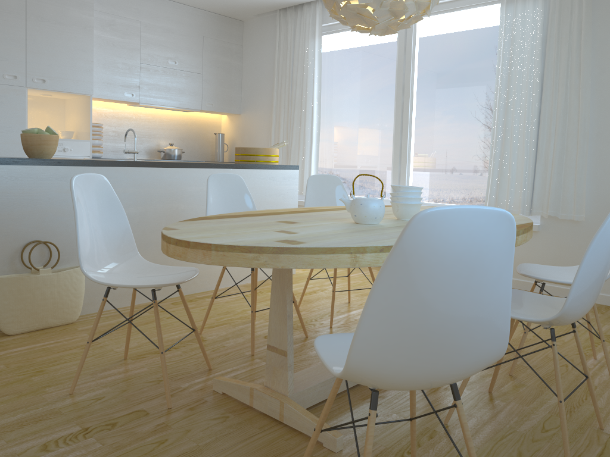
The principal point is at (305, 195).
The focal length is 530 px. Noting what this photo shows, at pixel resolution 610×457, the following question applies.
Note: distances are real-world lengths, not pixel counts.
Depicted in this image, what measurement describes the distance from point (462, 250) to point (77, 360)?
82.7 inches

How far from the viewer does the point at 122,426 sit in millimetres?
1910

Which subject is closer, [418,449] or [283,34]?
[418,449]

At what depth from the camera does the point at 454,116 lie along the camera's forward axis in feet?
15.6

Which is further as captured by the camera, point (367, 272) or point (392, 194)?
point (367, 272)

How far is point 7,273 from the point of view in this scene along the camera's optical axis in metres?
2.90

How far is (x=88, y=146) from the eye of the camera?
5.03 metres

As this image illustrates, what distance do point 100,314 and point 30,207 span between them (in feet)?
3.70

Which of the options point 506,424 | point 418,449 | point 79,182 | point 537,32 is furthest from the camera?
point 537,32

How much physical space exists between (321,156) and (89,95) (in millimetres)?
2440

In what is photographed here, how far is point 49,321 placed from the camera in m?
2.95

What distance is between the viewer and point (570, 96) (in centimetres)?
396

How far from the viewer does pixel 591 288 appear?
176cm

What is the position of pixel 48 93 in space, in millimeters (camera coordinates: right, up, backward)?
(-2406, 954, -4946)

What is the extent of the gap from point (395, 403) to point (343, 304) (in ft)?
4.93

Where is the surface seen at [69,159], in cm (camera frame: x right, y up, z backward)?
(-139, 21, -310)

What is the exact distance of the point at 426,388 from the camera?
126 cm

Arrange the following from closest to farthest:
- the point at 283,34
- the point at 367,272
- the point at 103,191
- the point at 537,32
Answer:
the point at 103,191
the point at 537,32
the point at 367,272
the point at 283,34

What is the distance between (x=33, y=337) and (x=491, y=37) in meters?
4.08

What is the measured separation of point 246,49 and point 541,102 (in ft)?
12.1

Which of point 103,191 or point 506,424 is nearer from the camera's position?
point 506,424

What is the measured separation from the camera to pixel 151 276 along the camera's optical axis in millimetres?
2353

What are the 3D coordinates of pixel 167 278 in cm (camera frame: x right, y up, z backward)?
(-60, -36, -231)
